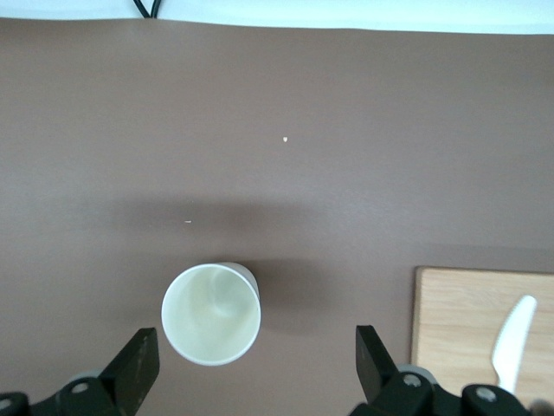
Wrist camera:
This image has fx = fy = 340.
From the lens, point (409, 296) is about 32.6 cm away.
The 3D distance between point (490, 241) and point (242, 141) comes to 26.2 cm.
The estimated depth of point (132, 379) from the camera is 12.3 cm.
